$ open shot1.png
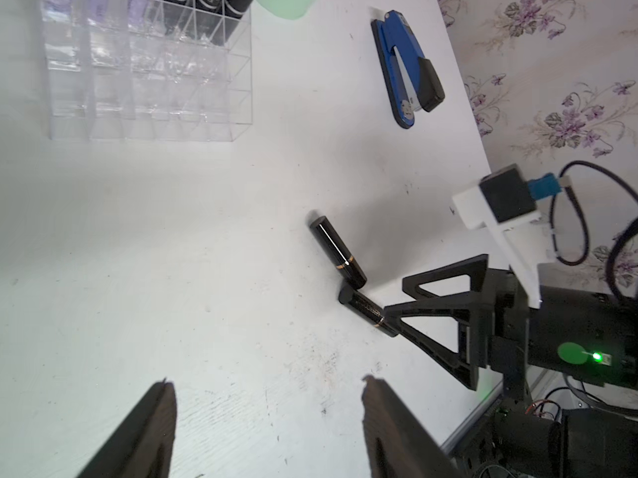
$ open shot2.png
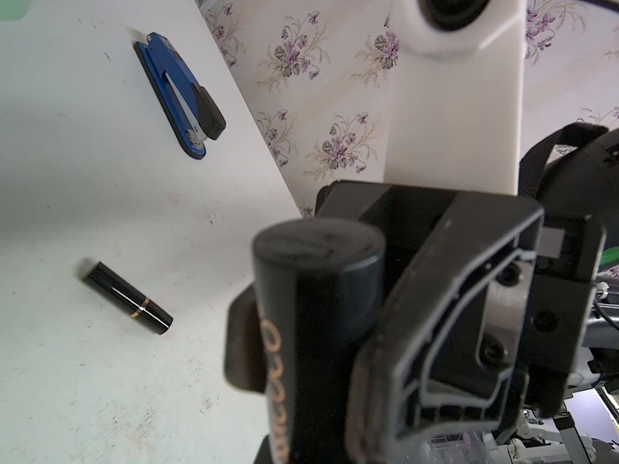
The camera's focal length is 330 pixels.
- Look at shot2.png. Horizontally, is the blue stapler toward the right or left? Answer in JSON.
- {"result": "left"}
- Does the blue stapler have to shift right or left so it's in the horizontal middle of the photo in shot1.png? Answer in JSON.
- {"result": "left"}
